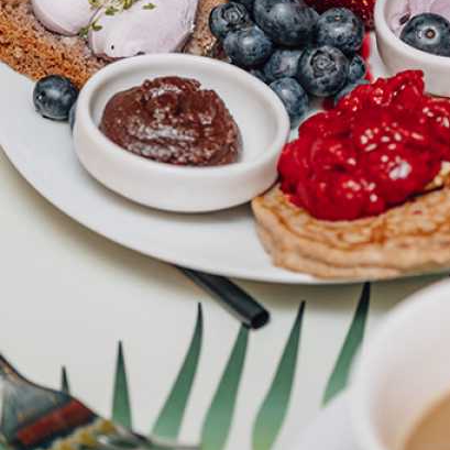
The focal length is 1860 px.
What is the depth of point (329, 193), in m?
0.534
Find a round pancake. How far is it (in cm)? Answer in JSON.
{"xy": [437, 216], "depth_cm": 52.8}
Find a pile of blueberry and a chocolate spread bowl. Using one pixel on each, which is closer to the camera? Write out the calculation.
Pile of blueberry: pixel (288, 42), depth ≈ 60.7 cm
Chocolate spread bowl: pixel (171, 177), depth ≈ 54.3 cm
Compare the depths: 54.3 < 60.7
Closer: chocolate spread bowl
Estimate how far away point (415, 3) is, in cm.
61.0
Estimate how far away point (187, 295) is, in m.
0.550
